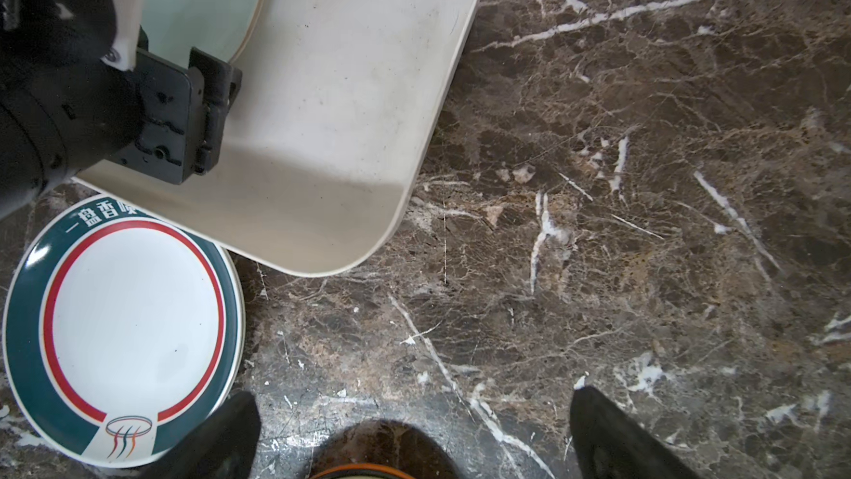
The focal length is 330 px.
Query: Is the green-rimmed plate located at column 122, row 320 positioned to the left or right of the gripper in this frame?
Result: left
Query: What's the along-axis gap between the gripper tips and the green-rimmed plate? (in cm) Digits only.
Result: 13.1
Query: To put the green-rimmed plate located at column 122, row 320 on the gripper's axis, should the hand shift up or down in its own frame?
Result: down
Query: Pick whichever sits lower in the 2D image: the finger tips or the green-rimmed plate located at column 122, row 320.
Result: the finger tips
